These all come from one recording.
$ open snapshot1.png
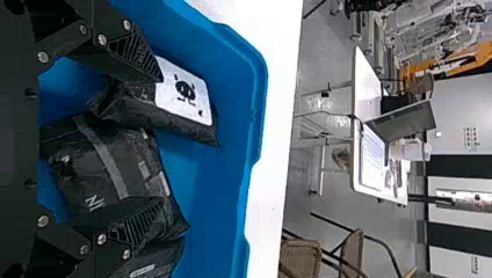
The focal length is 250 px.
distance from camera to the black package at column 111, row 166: 19.5 centimetres
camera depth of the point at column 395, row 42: 464.5 centimetres
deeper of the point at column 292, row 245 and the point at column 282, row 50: the point at column 292, row 245
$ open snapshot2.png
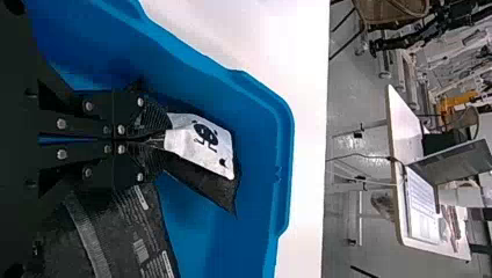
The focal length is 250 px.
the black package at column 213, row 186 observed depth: 20.1 centimetres
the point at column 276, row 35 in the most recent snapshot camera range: 39.2 centimetres
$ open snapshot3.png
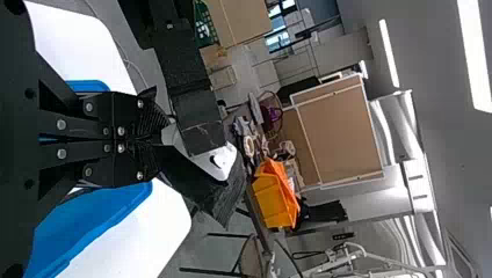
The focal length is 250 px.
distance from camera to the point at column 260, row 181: 133.5 centimetres
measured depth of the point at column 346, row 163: 358.4 centimetres
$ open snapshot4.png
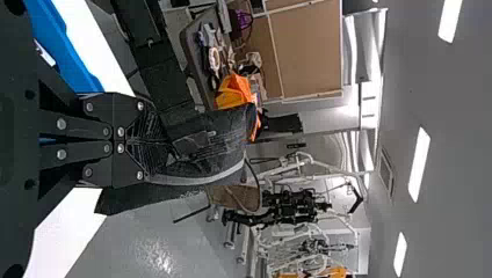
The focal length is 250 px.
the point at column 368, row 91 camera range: 432.6 centimetres
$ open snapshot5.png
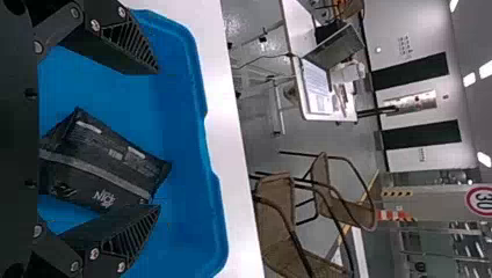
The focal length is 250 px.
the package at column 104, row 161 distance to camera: 26.1 centimetres
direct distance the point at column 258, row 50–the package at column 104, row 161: 220.8 centimetres
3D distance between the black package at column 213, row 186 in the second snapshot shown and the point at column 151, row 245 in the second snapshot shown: 6.2 centimetres
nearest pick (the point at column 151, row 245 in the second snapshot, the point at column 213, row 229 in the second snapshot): the point at column 151, row 245 in the second snapshot
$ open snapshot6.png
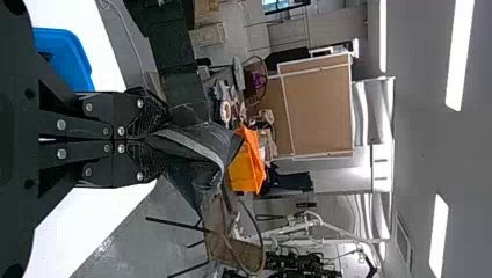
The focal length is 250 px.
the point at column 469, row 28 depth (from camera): 219.6 centimetres
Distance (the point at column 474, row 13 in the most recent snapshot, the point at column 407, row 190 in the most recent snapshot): 299.9 centimetres
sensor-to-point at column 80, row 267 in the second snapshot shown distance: 14.8 centimetres
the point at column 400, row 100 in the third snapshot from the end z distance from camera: 401.3 centimetres
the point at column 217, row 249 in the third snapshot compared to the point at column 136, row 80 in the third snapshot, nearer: the point at column 136, row 80 in the third snapshot
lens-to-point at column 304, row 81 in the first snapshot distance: 221.4 centimetres
